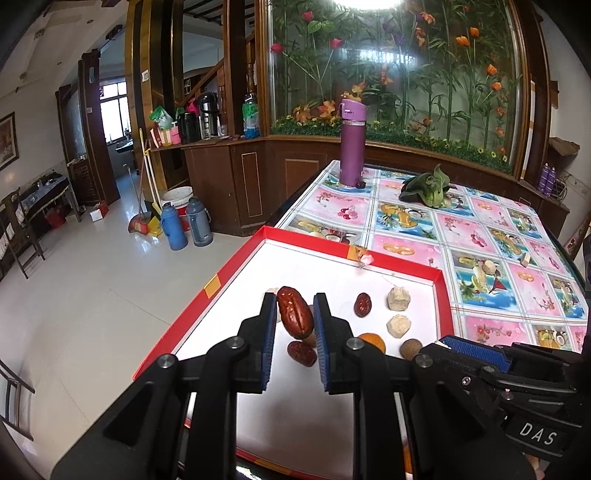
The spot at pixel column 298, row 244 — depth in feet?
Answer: 1.0 feet
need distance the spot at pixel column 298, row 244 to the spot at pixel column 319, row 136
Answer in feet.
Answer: 3.8 feet
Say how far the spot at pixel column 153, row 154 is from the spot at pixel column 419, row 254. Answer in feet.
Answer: 6.6 feet
